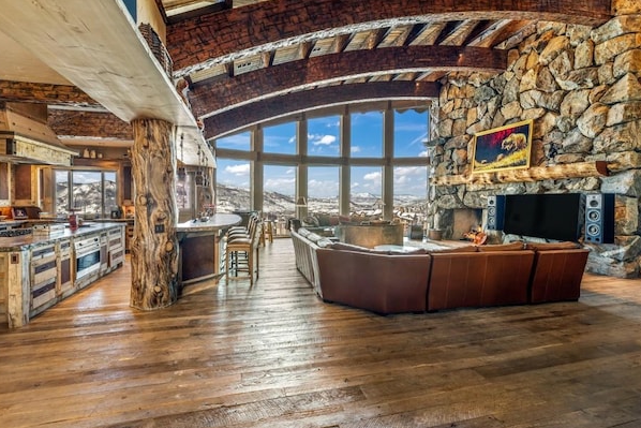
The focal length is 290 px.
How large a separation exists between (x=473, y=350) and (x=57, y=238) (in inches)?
187

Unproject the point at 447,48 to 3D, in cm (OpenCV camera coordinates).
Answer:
(273, -356, 635)

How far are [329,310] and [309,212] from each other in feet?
24.2

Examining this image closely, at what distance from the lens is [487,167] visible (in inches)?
301

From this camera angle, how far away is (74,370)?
226 centimetres

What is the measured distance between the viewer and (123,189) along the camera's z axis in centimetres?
750

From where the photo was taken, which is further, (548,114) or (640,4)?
(548,114)

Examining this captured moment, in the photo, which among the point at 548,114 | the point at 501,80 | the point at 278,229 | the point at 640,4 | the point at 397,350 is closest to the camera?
the point at 397,350

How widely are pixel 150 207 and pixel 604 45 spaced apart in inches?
306

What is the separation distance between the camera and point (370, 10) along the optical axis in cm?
388

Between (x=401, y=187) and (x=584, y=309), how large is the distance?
825cm

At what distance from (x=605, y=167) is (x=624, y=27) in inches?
91.0

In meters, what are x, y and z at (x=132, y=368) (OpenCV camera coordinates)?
(-1.48, 1.21, 2.30)

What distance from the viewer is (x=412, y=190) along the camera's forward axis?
11799mm

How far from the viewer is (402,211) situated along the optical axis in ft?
38.6

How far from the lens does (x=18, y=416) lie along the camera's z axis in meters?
1.77

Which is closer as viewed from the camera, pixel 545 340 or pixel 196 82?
pixel 545 340

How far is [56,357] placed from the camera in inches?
95.8

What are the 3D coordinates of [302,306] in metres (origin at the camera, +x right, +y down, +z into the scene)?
(-0.23, 1.16, 3.71)

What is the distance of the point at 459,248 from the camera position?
3.73 metres

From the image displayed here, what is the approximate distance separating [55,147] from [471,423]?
19.3 feet

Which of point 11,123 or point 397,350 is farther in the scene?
point 11,123

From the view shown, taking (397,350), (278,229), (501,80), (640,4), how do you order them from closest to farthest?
(397,350)
(640,4)
(501,80)
(278,229)
